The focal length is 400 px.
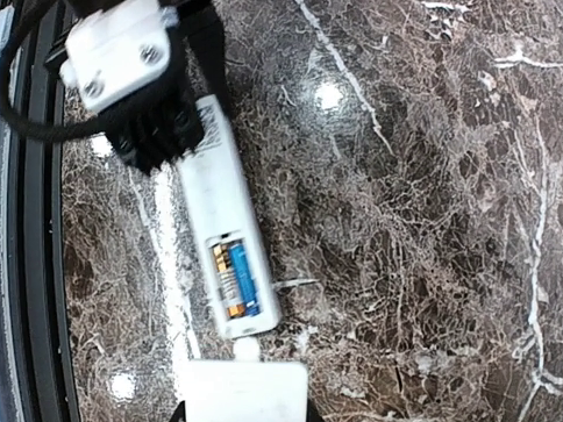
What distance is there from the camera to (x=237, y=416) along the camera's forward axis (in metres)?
0.07

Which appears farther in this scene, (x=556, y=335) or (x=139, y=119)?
(x=556, y=335)

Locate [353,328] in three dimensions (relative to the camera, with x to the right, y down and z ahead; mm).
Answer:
(45, 73, 240)

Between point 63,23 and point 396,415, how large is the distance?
0.42 metres

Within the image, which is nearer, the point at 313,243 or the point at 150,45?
the point at 150,45

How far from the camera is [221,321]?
0.773ft

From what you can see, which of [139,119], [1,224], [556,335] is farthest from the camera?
[1,224]

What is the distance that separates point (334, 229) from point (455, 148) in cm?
10.1

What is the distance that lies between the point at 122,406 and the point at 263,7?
315 mm

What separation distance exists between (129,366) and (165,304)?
0.175 feet

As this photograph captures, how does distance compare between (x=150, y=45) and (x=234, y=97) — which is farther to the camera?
(x=234, y=97)

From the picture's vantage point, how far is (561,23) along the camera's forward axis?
0.26 meters

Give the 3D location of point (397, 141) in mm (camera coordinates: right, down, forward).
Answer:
(78, -46, 257)

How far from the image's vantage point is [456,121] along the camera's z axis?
256 millimetres

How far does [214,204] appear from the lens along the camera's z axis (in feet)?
0.82

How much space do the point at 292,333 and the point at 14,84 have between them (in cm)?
31.9

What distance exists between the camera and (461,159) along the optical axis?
251mm

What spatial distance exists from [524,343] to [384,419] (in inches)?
4.22

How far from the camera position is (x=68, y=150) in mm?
277

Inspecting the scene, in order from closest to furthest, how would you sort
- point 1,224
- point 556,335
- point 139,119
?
point 139,119
point 556,335
point 1,224

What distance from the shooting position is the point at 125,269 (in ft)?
0.84

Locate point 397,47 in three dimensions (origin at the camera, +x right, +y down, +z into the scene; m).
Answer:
(0.087, -0.119, 0.268)

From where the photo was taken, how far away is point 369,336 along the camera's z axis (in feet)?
0.78
